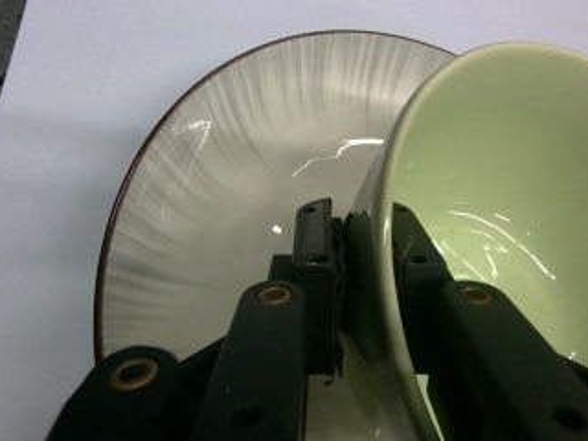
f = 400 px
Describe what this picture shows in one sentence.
A black gripper holds the rim of a glossy pale green bowl over a shiny whitish plate with grey streaks and a dark rim, which rests on a white surface.
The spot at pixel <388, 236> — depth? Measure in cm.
8.0 centimetres
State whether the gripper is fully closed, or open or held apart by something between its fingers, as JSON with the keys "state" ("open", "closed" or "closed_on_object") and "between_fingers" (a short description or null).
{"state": "closed_on_object", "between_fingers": "the rim of a pale green bowl"}
